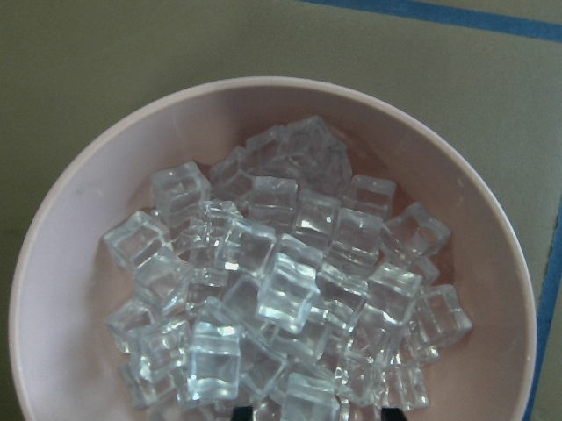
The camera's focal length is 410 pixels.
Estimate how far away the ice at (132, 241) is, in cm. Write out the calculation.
Actual size ≈ 2.9 cm
Edges: (112, 256), (161, 222)
Size in the image = √((161 − 112)² + (256 − 222)²) = 60 px
Distance = focal length × actual size / size in the image = 410 × 2.9 / 60 = 19.8 cm
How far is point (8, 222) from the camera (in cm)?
25.4
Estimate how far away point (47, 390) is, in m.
0.171
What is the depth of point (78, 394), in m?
0.186
